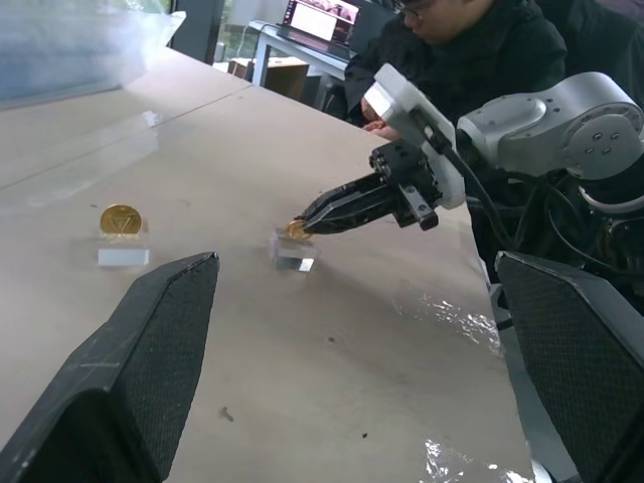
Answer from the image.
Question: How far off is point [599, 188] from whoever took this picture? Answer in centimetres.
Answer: Approximately 29.9 centimetres.

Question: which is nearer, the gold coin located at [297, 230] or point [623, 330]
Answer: Point [623, 330] is closer to the camera.

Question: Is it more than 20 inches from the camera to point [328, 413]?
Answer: No.

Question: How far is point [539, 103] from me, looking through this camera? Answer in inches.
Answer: 10.7 inches, roughly.

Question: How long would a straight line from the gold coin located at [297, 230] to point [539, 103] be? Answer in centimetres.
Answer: Close to 19.4 centimetres.

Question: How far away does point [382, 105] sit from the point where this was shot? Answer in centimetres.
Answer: I'd say 25.3 centimetres.

